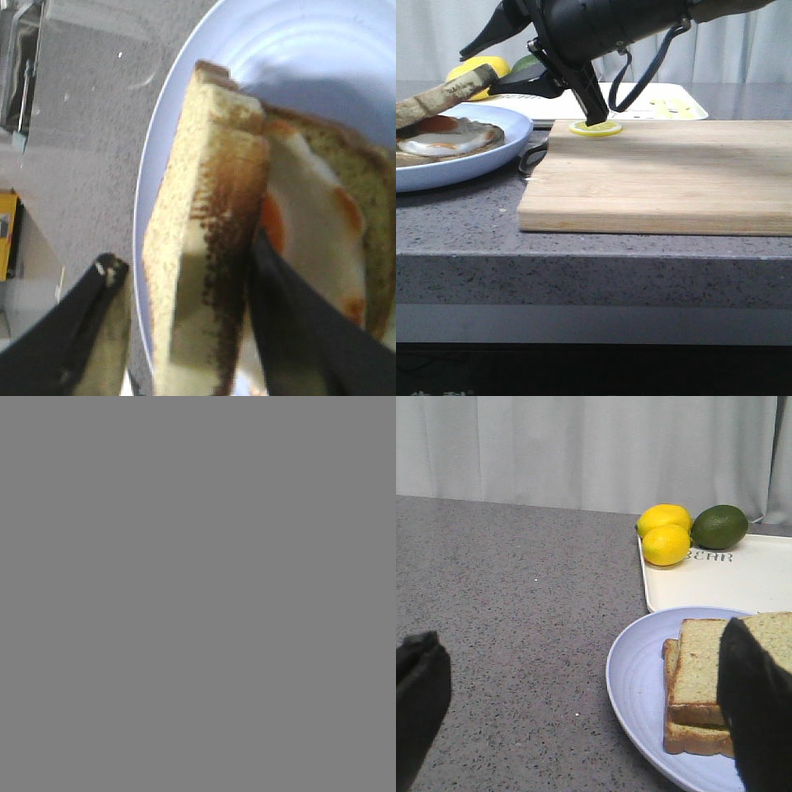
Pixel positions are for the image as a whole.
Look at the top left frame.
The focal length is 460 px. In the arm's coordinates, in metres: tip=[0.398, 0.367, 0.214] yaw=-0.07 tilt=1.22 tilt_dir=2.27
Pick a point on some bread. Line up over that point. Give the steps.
Bread: at (203, 227)
Going straight down, the gripper lands at: (362, 294)
Error right in the picture ≈ 0.016 m, ignoring height (the point only appears left of the landing spot because of the viewpoint)
Error up in the picture ≈ 0.011 m
Picture right, in the arm's axes = (cos(yaw), sin(yaw)) = (cos(-0.07), sin(-0.07)) = (0.998, -0.070)
Picture up, in the arm's axes = (-sin(yaw), cos(yaw)) = (0.070, 0.998)
Move = error right * picture right + error up * picture up = 0.016 * (0.998, -0.070) + 0.011 * (0.070, 0.998) = (0.017, 0.010) m
Goal = tip + move = (0.398, 0.367) + (0.017, 0.010) = (0.415, 0.377) m
Distance to move = sqrt(0.017^2 + 0.010^2) = 0.01972 m
Lined up to begin with (within 0.02 m)? 0.01972 < 0.02, so yes
